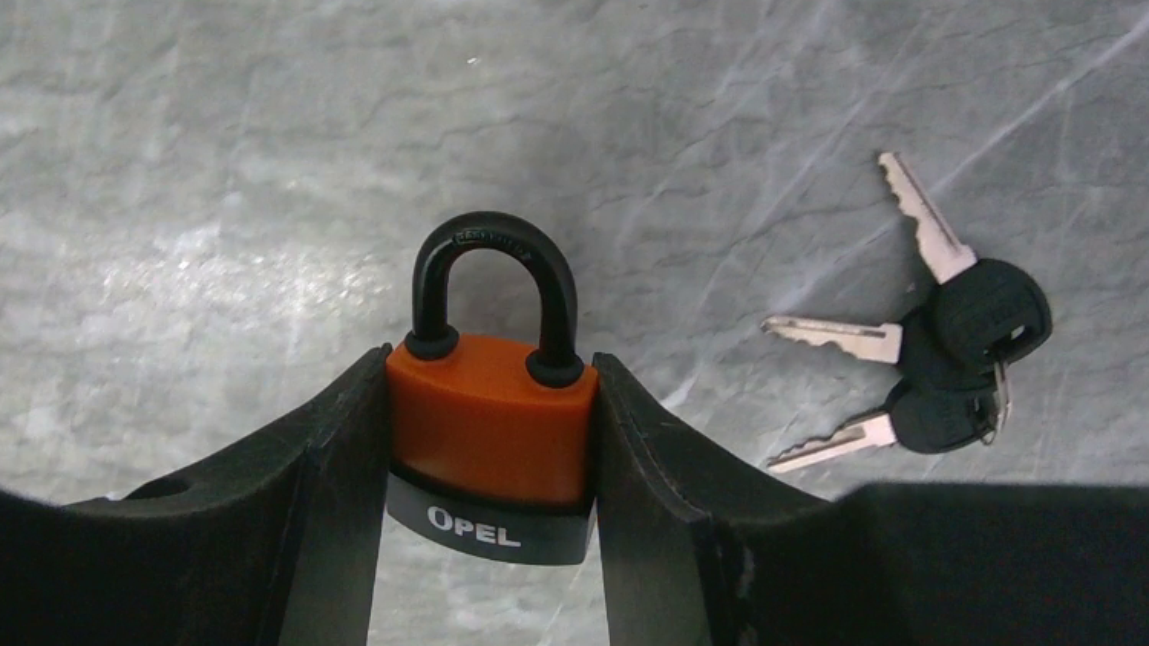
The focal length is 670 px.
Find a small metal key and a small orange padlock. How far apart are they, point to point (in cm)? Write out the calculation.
Small metal key: pixel (930, 421), depth ~ 15.9 cm
Small orange padlock: pixel (492, 397), depth ~ 12.3 cm
Difference across the image ~ 10.5 cm
Depth difference = 15.9 - 12.3 = 3.6 cm
Straight-line distance = sqrt(difference across the image**2 + depth difference**2) = sqrt(10.5**2 + 3.6**2) = 11.1 cm
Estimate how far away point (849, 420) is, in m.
0.168
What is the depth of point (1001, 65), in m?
0.134
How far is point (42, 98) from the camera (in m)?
0.148
